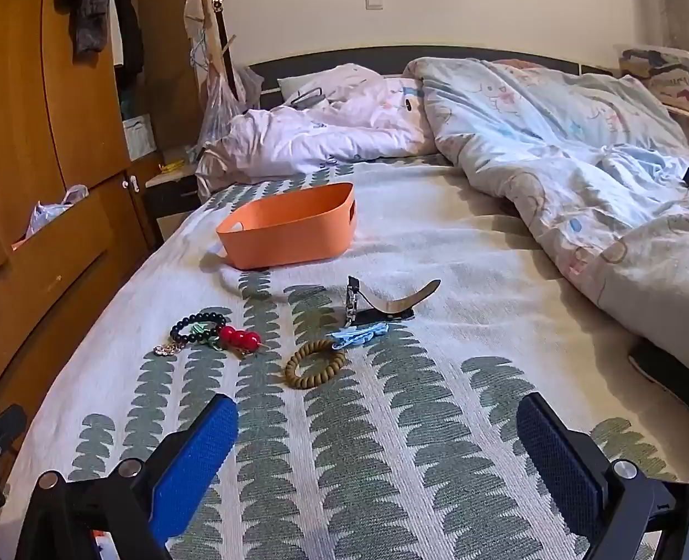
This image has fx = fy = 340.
**Question:** i need the depth for point column 544, row 148
I need it in cm.
**Answer:** 75.0

**Question:** Range to point column 622, row 59 in cm?
**Answer:** 115.7

**Question:** I'm checking: point column 111, row 350 further than 76 centimeters from the camera?
**Answer:** nope

**Question:** What distance separates point column 291, row 439 from point column 280, row 471 in cm?
**Answer:** 2.8

**Question:** how far point column 111, row 350 from point column 599, row 71
I need it in cm.
**Answer:** 233.4

